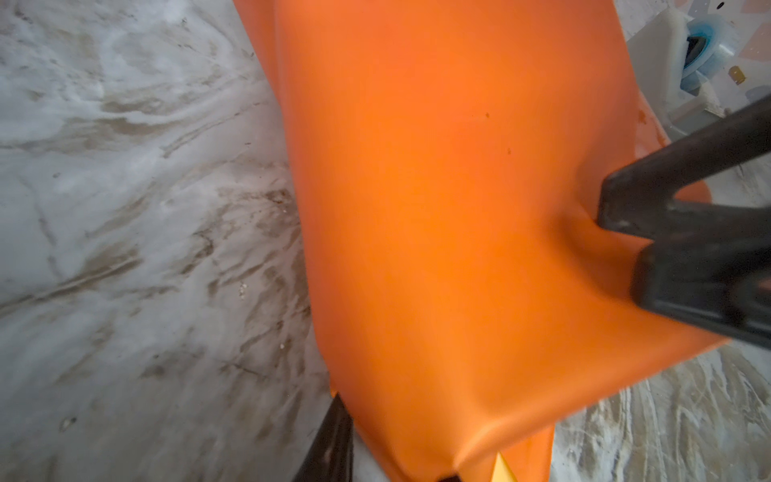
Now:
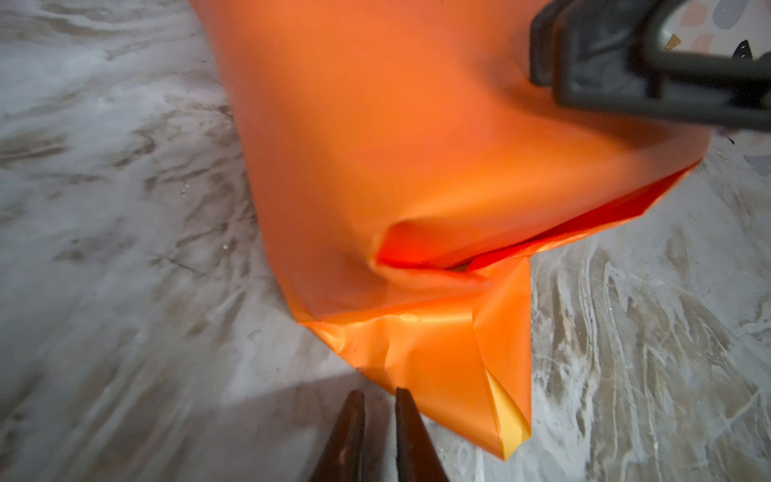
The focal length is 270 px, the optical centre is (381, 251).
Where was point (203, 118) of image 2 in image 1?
[253, 208]
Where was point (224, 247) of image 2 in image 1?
[281, 347]
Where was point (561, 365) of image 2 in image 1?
[594, 437]
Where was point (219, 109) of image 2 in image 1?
[267, 195]
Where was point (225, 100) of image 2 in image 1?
[272, 185]
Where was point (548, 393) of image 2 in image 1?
[580, 467]
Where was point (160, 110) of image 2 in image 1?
[215, 206]
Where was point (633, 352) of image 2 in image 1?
[666, 416]
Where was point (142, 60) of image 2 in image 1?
[194, 152]
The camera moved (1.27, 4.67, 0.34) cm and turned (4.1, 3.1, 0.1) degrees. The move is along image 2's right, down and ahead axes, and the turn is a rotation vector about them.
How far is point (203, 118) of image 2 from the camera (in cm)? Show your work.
Same point in image 1: (253, 208)
Lens distortion: small, but non-square pixels can throw off triangulation
Depth by eye: about 12.1 cm
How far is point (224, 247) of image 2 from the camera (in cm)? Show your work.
Same point in image 1: (281, 347)
Lens distortion: small
With the camera's turn undone = (281, 347) rotated by (-4.1, -3.1, -0.1) degrees = (261, 372)
Disparity in y = 372 - 247 = 125 px
Pixels from centre = 372 - 251 = 121 px
Depth = (focal length * move down - pixels from centre * move ahead) / disparity = (270 * 4.67 - 121 * 0.34) / 125 = (1260.9 - 41.14) / 125 = 1219.76 / 125 = 9.8 cm
